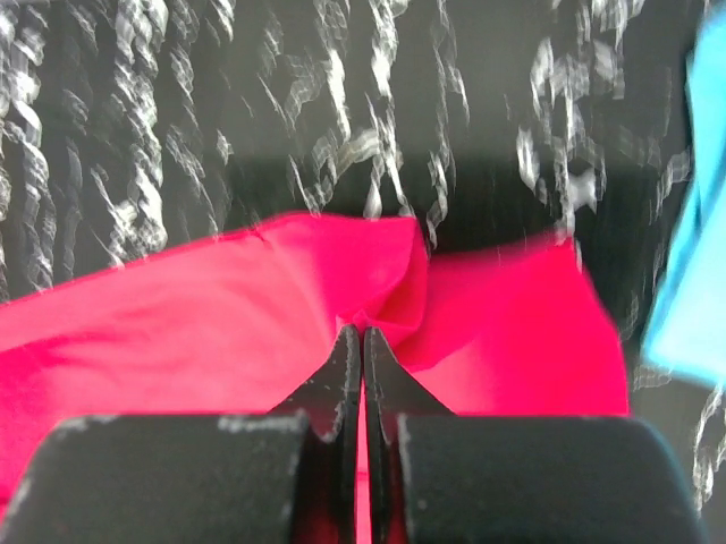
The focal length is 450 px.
Prompt: Which is the more distant of the spot at <643, 389> and the spot at <11, 169>?
Response: spot at <11, 169>

Prompt: Looking from the camera, how much further away is the spot at <24, 195> than the spot at <251, 398>, in cm? Just the number.
Response: 5.8

Prompt: Is the spot at <616, 456> less than 2 centimeters away from where the picture was taken? Write 1 for yes and 0 for no.
Response: 0

Prompt: Estimate depth: the spot at <556, 129>. I need it in cm. Just the number.
Response: 27.3

Prompt: The spot at <365, 206> from the spot at <556, 129>, distance, in cm? Just the number.
Response: 13.2

